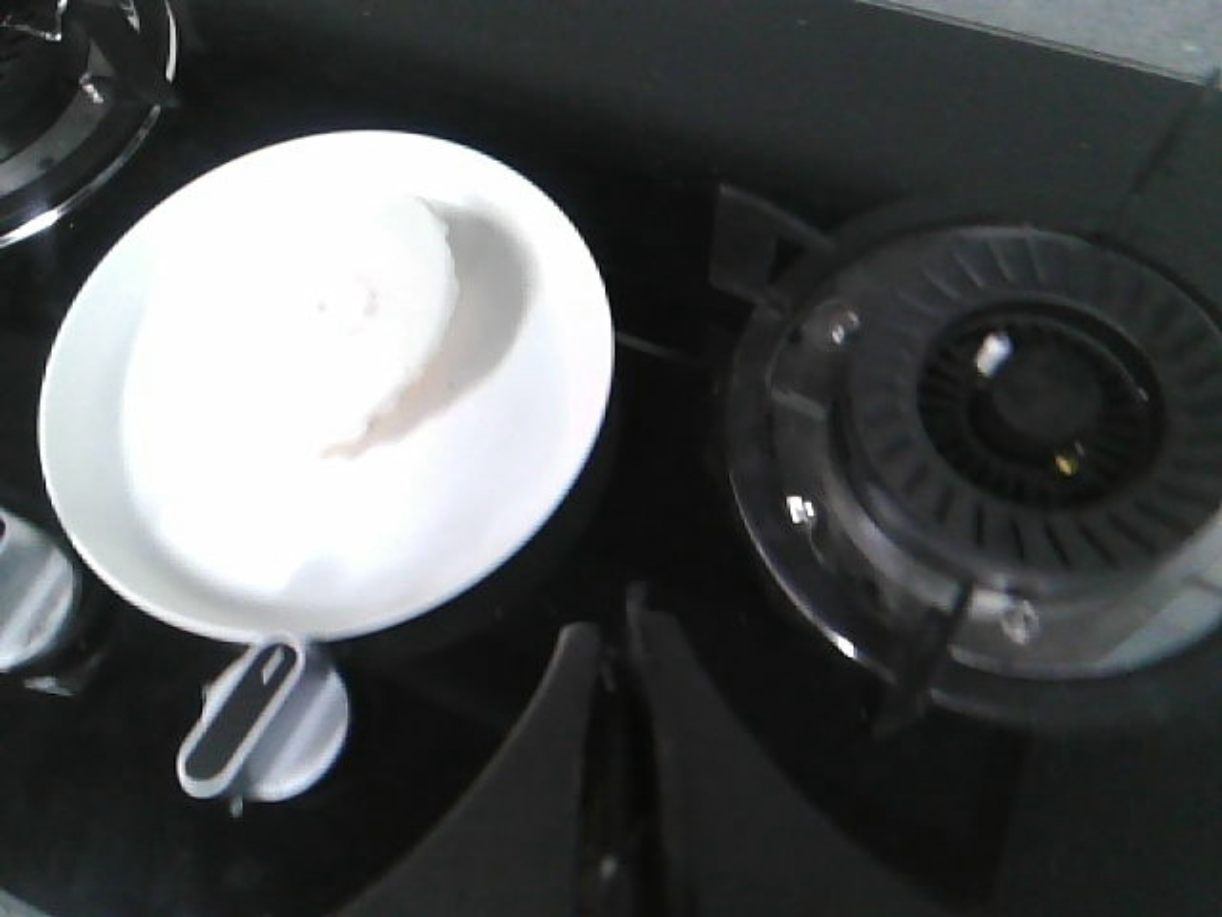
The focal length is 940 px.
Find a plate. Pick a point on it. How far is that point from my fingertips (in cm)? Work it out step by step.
Where the fingertips would meet: pixel (629, 694), depth ≈ 11.7 cm
Plate: pixel (505, 478), depth ≈ 29.8 cm
Ahead = object depth - fingertip depth = 29.8 - 11.7 = 18.1 cm
Right of the fingertips ≈ -3.5 cm
Down from the fingertips ≈ -1.9 cm
Straight-line distance = √(ahead² + right² + down²) = √(18.1² + (-3.5)² + (-1.9)²) = 18.5 cm
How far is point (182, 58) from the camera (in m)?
0.395
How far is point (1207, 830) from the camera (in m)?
0.253
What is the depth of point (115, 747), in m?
0.279
